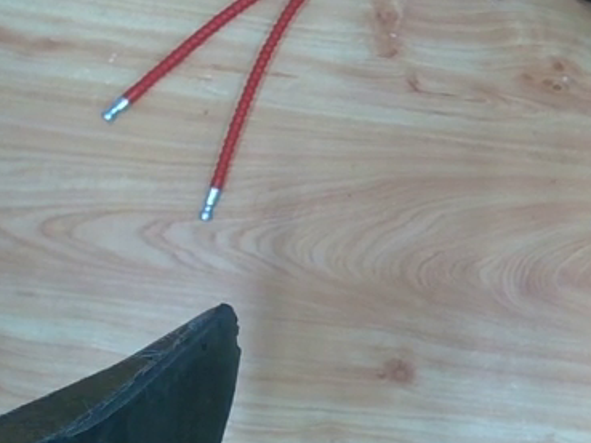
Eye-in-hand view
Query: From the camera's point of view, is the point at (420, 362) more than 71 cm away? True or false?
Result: false
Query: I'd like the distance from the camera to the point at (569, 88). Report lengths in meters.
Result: 0.344
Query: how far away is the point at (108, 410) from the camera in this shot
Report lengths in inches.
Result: 3.7
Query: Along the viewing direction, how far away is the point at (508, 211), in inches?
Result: 13.2
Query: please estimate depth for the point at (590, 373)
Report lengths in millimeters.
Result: 325
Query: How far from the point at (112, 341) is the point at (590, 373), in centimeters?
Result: 22.7
